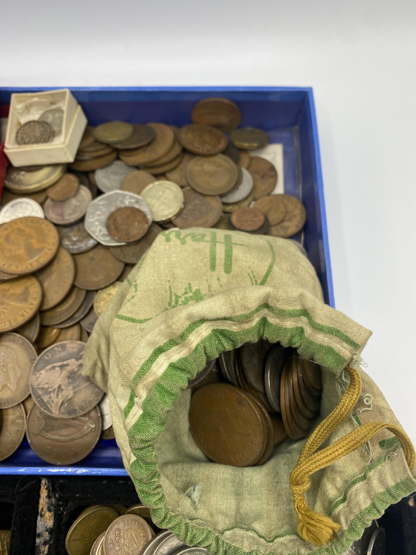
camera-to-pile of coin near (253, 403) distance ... 6.9 inches
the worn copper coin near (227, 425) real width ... 1.2 inches
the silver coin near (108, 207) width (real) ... 1.1 inches
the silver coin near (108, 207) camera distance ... 9.8 inches
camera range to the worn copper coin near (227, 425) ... 7.0 inches
